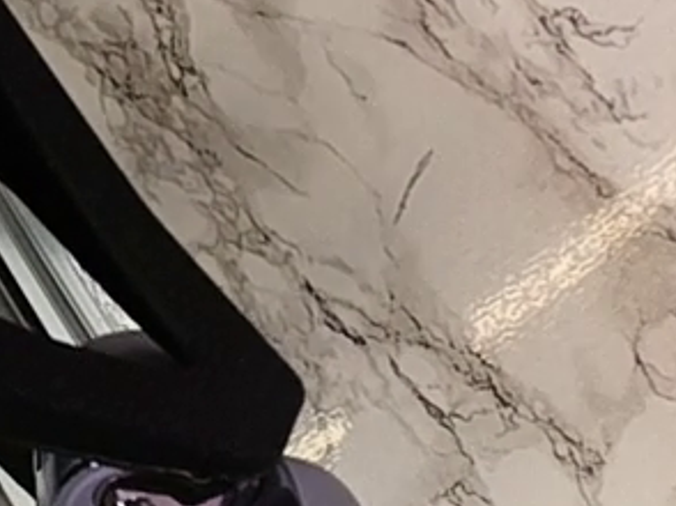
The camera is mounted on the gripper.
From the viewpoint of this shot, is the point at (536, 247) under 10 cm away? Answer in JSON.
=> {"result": false}
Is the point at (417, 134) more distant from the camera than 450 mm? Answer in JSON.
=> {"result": false}
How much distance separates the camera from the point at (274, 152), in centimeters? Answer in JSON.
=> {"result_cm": 28.5}
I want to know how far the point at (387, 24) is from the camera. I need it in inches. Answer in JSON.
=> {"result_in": 11.1}
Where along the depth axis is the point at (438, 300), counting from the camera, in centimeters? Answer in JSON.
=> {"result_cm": 27.6}
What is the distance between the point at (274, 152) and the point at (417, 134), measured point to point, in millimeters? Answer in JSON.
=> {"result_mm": 52}
